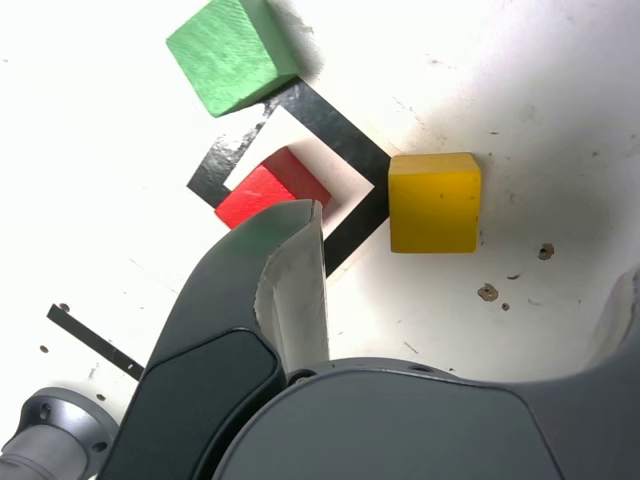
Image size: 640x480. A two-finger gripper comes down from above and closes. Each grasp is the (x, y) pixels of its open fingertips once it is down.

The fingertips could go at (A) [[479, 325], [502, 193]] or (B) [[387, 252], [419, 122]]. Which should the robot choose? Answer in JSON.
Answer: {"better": "B", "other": "slips"}

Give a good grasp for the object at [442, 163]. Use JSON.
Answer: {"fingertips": [[371, 196], [493, 191]]}

